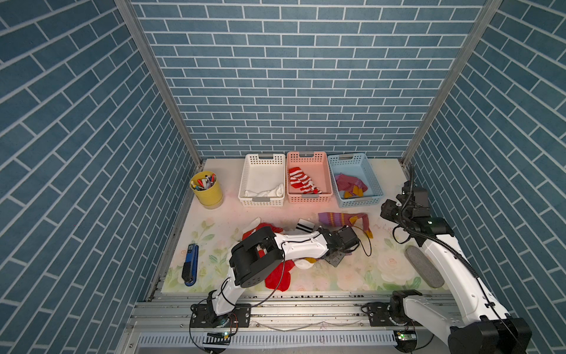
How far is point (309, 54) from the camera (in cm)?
83.3
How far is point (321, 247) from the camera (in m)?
0.60
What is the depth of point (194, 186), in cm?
93.8
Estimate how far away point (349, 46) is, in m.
0.81
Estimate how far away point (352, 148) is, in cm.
120.1
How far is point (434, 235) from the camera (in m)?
0.52
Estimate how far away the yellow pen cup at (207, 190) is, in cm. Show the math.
Edges: (196, 195), (218, 184)
Real size ≈ 10.3 cm
Size in the image = sqrt((218 - 196)^2 + (195 - 184)^2) = 25 px
Focal length ≈ 220 px
Distance from the camera = focal length * real size / size in the image = 220 * 10.3 / 25 = 90.6 cm
